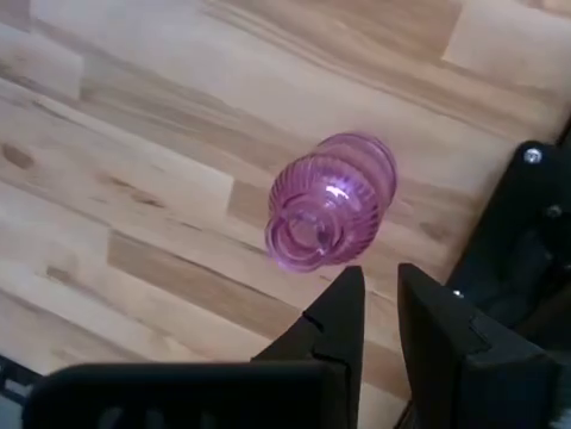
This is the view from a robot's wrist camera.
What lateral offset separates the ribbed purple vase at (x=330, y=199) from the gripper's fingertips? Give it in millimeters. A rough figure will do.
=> left by 17
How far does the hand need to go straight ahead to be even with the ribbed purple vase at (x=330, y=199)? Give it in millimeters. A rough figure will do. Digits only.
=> 75
